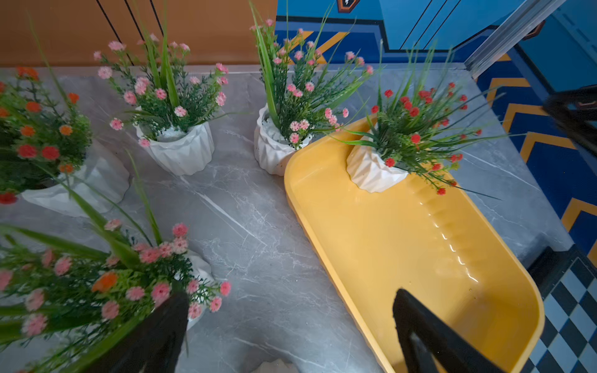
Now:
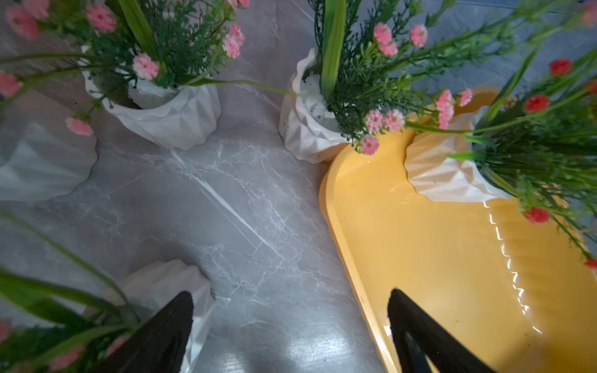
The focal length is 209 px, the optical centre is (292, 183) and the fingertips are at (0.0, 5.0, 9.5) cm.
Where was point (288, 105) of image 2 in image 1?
[256, 136]
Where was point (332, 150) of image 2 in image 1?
[287, 158]
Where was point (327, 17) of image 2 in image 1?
[266, 80]
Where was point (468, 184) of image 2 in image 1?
[380, 169]
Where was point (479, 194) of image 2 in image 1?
[389, 175]
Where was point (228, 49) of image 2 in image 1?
[218, 102]
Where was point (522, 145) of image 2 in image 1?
[388, 134]
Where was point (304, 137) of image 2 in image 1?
[268, 152]
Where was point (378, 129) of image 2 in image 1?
[297, 129]
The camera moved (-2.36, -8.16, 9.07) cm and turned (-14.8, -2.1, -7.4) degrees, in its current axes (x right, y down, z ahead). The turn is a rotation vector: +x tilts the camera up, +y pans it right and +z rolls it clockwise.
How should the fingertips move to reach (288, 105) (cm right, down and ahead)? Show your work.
Match in image 1: (256, 136)
Lens distortion: small
With the camera's turn undone = (256, 136) rotated by (14.8, 2.1, 7.4) degrees = (271, 71)
Shift in y = 71 - 105 = -34 px
Pixels from centre = 71 - 183 = -112 px
Depth = (focal length · move down - pixels from centre · move ahead) / shift = (209 · (-8.16) - (-112) · 9.07) / (-34) = (-1705.44 - (-1015.84)) / (-34) = -689.6 / (-34) = 20.3 cm
Right of the camera ≈ -0.4 cm
Down from the camera ≈ -7.0 cm
From the fingertips = (right, down, depth) - fingertips = (-0.4, -7.0, 20.3) - (0.0, 5.0, 9.5) = (-0.4, -12.0, 10.8) cm
If I closed now, would that point be between the fingertips? no
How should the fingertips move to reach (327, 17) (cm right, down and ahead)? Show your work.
Match in image 1: (266, 80)
Lens distortion: small
With the camera's turn undone = (266, 80) rotated by (14.8, 2.1, 7.4) degrees = (289, -1)
Shift in x = 289 - 327 = -38 px
Pixels from centre = 289 - 292 = -3 px
Depth = (focal length · move right - pixels from centre · move ahead) / shift = (209 · (-2.36) - (-3) · 9.07) / (-38) = (-493.24 - (-27.21)) / (-38) = -466.03 / (-38) = 12.3 cm
Right of the camera ≈ 2.1 cm
Down from the camera ≈ -9.2 cm
From the fingertips = (right, down, depth) - fingertips = (2.1, -9.2, 12.3) - (0.0, 5.0, 9.5) = (2.1, -14.2, 2.8) cm
If I closed now, would that point be between the fingertips? no
